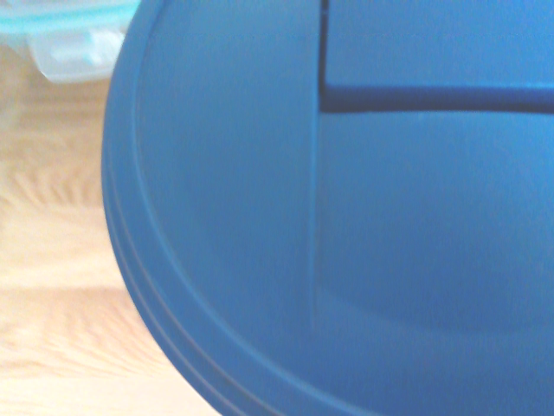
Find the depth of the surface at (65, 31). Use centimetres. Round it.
29
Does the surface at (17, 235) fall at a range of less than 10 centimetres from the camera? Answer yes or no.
No
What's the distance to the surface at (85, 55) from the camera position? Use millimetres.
304
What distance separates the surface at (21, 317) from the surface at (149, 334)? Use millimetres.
75
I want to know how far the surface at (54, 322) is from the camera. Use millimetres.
305
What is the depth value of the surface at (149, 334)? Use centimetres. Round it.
30
